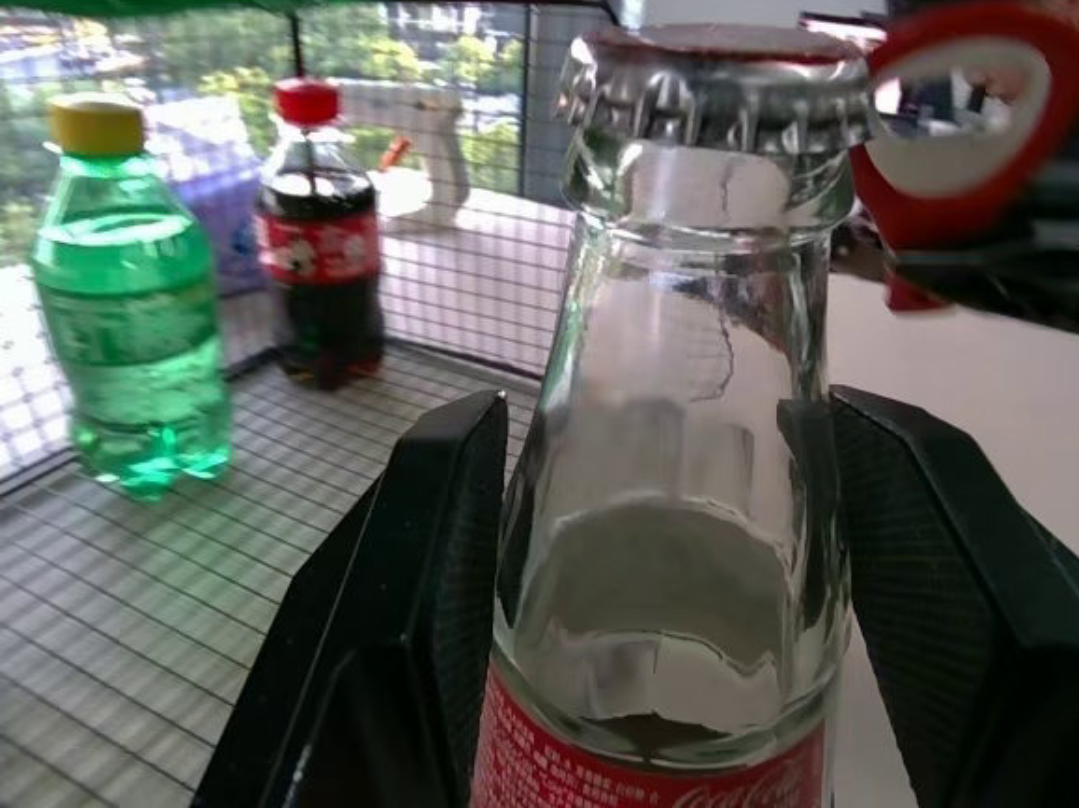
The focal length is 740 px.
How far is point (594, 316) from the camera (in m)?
0.088
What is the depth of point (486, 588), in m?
0.085
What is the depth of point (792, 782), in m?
0.089
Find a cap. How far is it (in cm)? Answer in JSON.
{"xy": [760, 90], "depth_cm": 7.4}
